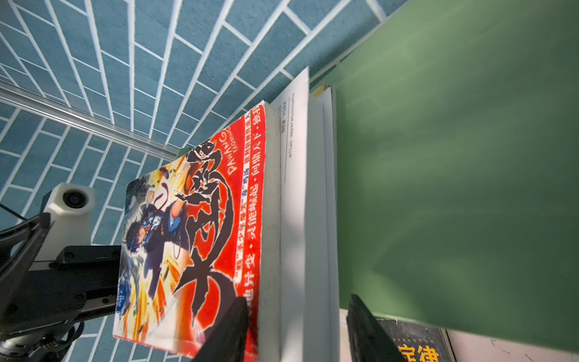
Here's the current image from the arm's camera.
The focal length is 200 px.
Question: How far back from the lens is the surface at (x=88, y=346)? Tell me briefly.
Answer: I'd say 48.8 centimetres.

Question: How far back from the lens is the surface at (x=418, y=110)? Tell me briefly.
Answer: I'd say 12.0 centimetres.

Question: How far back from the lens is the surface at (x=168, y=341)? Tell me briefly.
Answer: I'd say 13.2 centimetres.

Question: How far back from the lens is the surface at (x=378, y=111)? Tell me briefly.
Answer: I'd say 14.0 centimetres.

